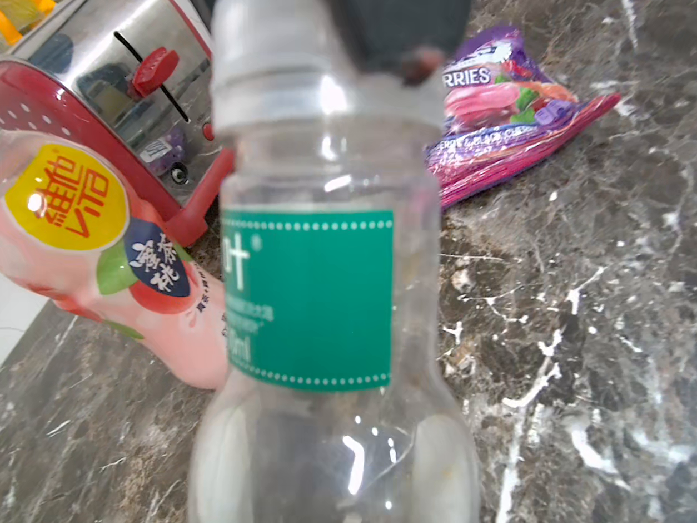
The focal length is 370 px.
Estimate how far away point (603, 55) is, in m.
0.285
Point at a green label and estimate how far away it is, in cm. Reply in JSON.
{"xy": [312, 294], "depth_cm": 5.7}
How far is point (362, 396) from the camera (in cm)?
6.3
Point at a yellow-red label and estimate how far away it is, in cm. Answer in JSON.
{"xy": [74, 241], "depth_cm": 16.2}
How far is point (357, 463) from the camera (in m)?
0.062
